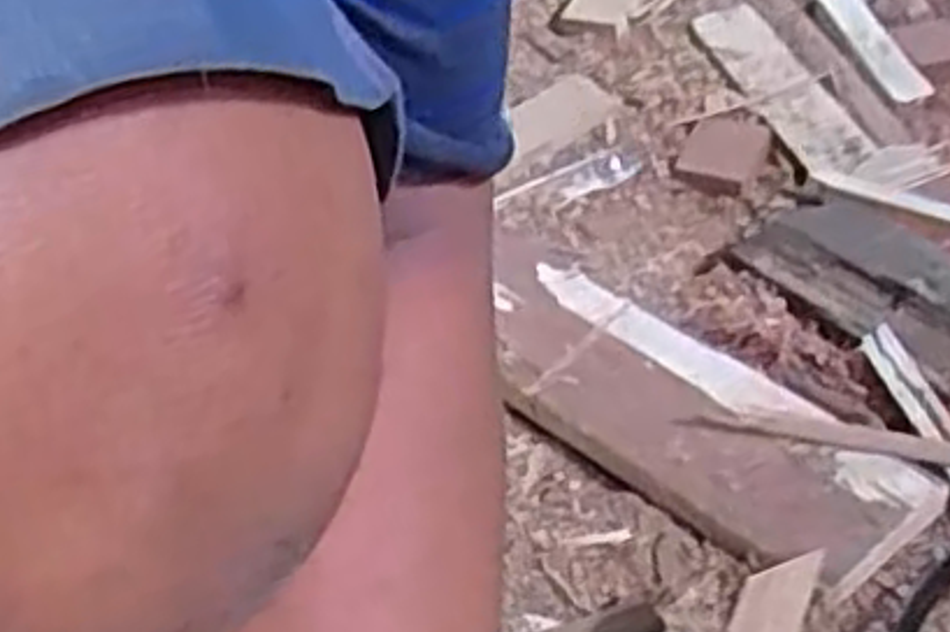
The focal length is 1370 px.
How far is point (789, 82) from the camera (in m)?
0.756
